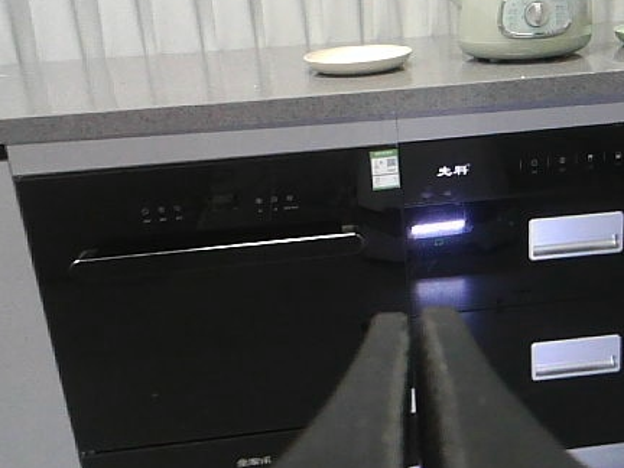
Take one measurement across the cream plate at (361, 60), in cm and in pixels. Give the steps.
Real span ≈ 17.8 cm
Edge pixels: (307, 64), (409, 57)
Span in pixels = √((409 − 307)² + (64 − 57)²) = 102 px
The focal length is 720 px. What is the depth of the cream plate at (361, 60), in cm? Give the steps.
Distance from the camera = focal length × real span / span in pixels = 720 × 17.8 / 102 = 125.6 cm
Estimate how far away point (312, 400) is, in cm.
125.1
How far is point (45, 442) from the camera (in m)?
1.22
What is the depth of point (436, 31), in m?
1.71
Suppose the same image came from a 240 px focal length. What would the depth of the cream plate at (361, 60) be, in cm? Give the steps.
Distance from the camera = focal length × real span / span in pixels = 240 × 17.8 / 102 = 41.9 cm
